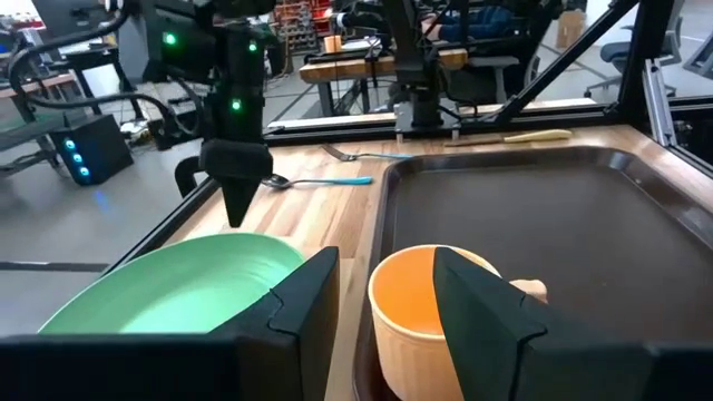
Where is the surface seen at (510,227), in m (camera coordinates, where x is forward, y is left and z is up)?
(0.428, -0.181, -0.028)

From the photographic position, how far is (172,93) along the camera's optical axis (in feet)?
1.120

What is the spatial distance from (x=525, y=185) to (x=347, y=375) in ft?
1.202

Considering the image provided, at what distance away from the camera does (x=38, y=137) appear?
3218 millimetres

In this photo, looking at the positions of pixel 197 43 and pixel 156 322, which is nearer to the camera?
pixel 197 43

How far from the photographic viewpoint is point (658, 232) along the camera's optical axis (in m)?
0.383

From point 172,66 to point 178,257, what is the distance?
215 mm

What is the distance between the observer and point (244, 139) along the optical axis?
1.230 feet

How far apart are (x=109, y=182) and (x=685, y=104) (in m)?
3.694

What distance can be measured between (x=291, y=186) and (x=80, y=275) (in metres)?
2.016

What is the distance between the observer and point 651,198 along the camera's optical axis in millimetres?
435

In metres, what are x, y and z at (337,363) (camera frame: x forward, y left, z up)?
(0.302, 0.018, -0.134)

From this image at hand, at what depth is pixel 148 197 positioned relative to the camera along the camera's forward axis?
2728 mm

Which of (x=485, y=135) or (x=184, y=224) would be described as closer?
(x=184, y=224)

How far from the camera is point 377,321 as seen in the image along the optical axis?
22.2cm

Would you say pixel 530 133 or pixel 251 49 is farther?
pixel 530 133

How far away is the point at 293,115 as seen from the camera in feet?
12.448
